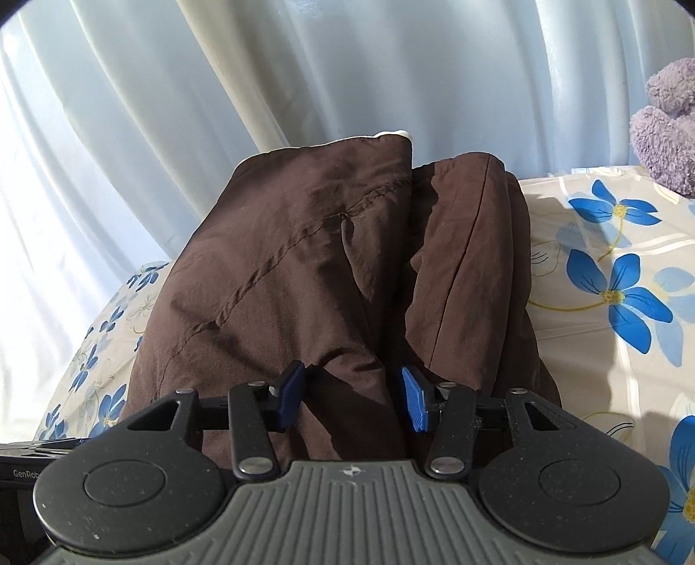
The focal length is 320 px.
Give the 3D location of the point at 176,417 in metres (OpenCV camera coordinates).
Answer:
(-0.045, 0.032, 0.069)

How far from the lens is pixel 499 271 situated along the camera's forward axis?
12.6 cm

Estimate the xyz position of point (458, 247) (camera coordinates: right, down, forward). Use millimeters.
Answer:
(46, -19, 140)

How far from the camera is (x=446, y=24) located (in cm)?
29.1

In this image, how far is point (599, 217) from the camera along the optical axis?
0.714 feet

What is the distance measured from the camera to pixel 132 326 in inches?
19.12

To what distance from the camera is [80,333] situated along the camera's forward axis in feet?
2.358

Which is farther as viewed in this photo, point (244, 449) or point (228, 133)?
point (228, 133)

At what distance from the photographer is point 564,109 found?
30.6 centimetres

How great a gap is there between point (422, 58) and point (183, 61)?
362 millimetres

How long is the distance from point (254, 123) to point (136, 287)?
0.483 metres

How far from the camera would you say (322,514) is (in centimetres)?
4.3

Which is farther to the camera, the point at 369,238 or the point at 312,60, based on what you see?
the point at 312,60

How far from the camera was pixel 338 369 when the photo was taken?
0.120 meters

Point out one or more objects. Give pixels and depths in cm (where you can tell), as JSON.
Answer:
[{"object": "flowered sheet", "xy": [608, 283], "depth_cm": 17.4}, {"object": "purple plush bear", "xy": [669, 144]}]

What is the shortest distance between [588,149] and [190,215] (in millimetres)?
694

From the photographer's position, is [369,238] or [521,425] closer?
[521,425]

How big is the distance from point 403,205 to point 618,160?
373mm
